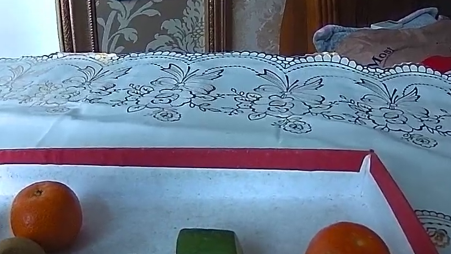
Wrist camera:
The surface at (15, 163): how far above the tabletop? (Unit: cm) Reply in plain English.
It's 2.6 cm up.
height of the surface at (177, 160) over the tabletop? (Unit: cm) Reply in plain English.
It's 2.8 cm up.
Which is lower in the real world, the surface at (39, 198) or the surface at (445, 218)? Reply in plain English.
It's the surface at (445, 218).
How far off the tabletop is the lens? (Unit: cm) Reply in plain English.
The camera is at 15.9 cm.
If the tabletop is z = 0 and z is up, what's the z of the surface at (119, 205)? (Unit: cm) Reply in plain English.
It's 0.0 cm up.
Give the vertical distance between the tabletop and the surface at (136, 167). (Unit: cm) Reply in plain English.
Its height is 2.4 cm.
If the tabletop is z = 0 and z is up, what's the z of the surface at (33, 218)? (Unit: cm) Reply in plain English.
Its height is 2.7 cm.
